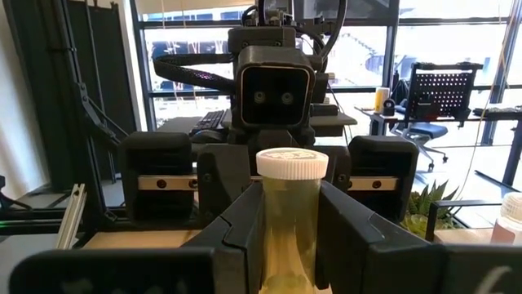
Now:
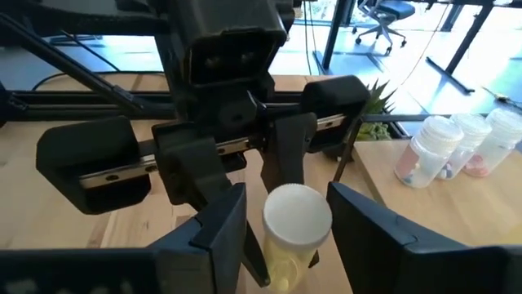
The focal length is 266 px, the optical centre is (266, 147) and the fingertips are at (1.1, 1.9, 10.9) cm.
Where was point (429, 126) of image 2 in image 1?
[513, 200]
